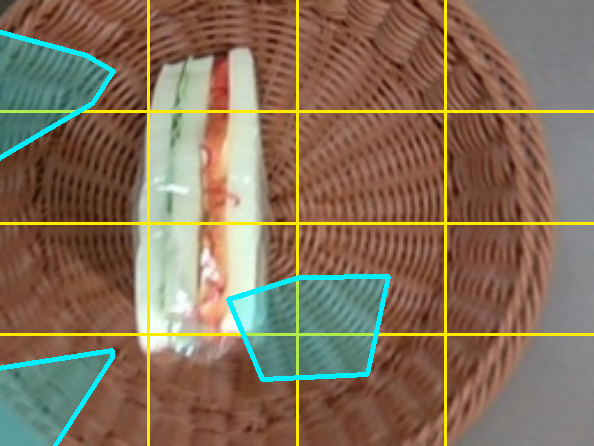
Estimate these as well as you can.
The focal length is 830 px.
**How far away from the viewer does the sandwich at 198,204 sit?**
351 mm

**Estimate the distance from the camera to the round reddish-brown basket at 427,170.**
425 mm

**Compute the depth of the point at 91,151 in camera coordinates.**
424 mm

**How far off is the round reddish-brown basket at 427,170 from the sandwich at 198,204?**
132 mm

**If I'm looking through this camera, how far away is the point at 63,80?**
411 mm

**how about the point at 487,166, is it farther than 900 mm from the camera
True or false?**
false

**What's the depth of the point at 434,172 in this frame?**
426 mm

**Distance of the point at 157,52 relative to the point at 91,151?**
61 mm

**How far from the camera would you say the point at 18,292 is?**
422 mm

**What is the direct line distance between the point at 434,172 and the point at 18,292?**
221 mm

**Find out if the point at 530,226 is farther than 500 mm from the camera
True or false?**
false

